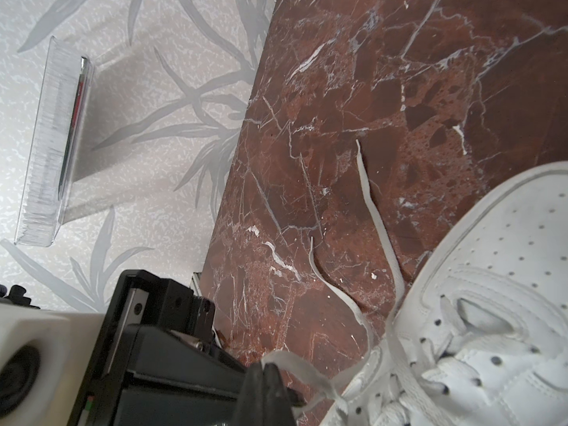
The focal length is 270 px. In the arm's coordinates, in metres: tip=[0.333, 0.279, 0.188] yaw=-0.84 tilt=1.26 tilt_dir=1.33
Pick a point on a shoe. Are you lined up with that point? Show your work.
Shoe: at (515, 341)
Going straight down, the gripper lands at: (415, 366)
Gap right in the picture ≈ 0.042 m
Gap up in the picture ≈ 0.009 m
Picture right, in the arm's axes = (cos(yaw), sin(yaw)) = (cos(-0.84), sin(-0.84)) = (0.667, -0.745)
Picture up, in the arm's axes = (-sin(yaw), cos(yaw)) = (0.745, 0.667)
Move = gap right × picture right + gap up × picture up = 0.042 × (0.667, -0.745) + 0.009 × (0.745, 0.667) = (0.035, -0.025) m
Target = tip + move = (0.333, 0.279) + (0.035, -0.025) = (0.368, 0.254) m
Distance to move = √(0.035² + (-0.025)²) = 0.043 m
Lined up (within 0.02 m)? 0.043 ≥ 0.02, so no
